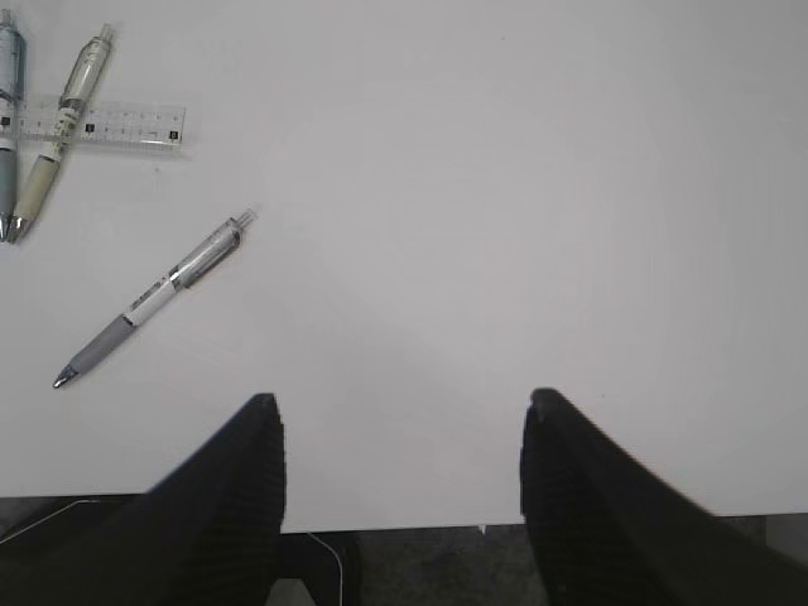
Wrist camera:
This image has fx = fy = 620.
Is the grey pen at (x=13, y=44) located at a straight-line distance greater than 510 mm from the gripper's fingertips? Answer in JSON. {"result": false}
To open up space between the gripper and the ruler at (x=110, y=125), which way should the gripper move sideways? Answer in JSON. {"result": "right"}
